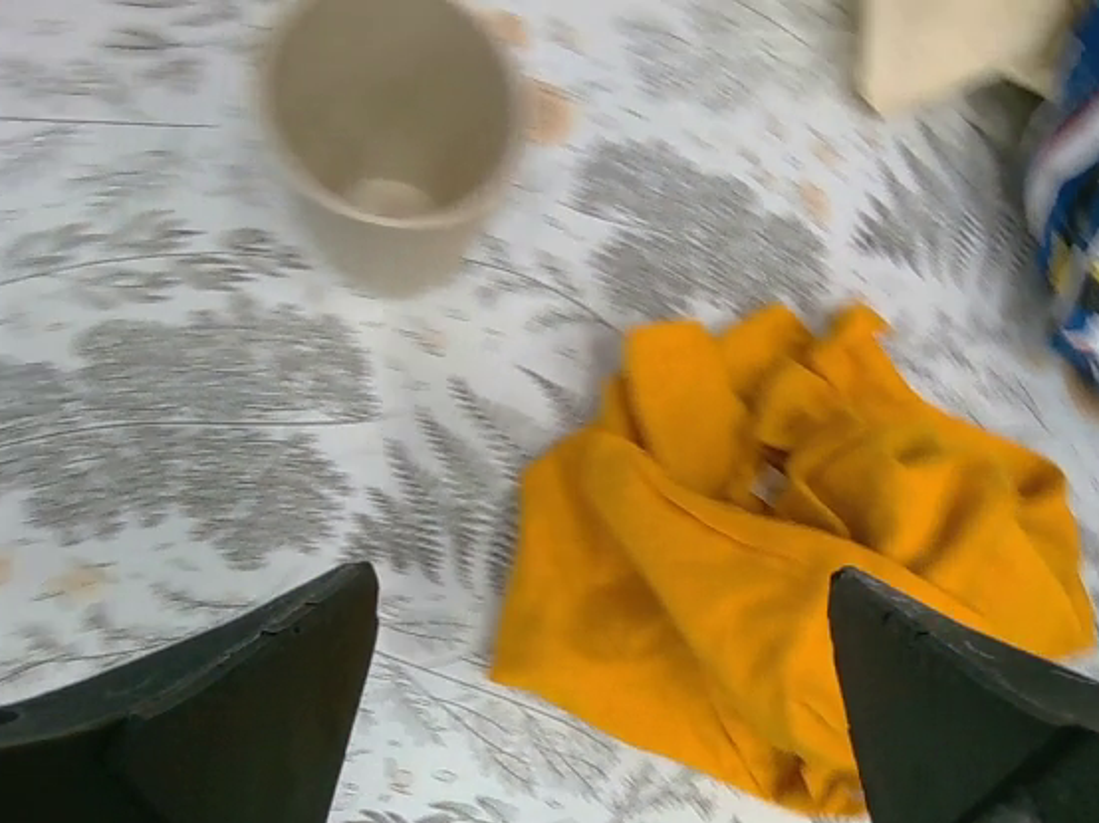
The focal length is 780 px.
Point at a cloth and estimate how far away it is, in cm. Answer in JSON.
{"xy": [752, 461], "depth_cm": 31.6}
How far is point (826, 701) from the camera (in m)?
0.268
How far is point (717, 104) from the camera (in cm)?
37.3
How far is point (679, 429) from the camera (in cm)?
31.6
